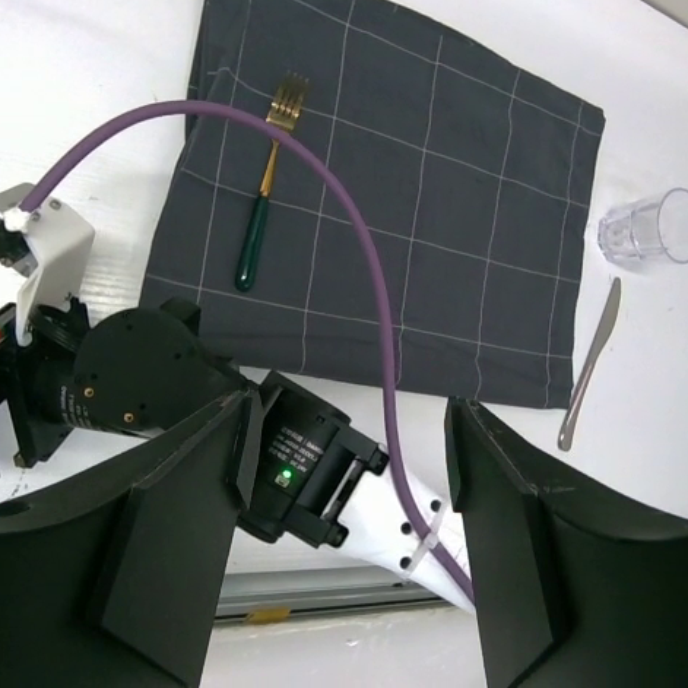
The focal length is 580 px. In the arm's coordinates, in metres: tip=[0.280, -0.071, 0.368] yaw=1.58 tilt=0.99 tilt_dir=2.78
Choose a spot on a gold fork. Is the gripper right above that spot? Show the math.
Gold fork: at (289, 97)
Spot straight below the gripper: (158, 366)
Gap right in the image ≈ 0.104 m
Gap up in the image ≈ 0.235 m
Image right, in the arm's axes = (cos(yaw), sin(yaw)) = (cos(1.58), sin(1.58)) = (-0.009, 1.000)
Image up, in the arm's axes = (-sin(yaw), cos(yaw)) = (-1.000, -0.009)
Move = gap right × image right + gap up × image up = 0.104 × (-0.009, 1.000) + 0.235 × (-1.000, -0.009) = (-0.236, 0.102) m
Target = tip + move = (0.280, -0.071) + (-0.236, 0.102) = (0.044, 0.031) m
Distance to move = √((-0.236)² + 0.102²) = 0.257 m
Lined up (within 0.02 m)? 0.257 ≥ 0.02, so no
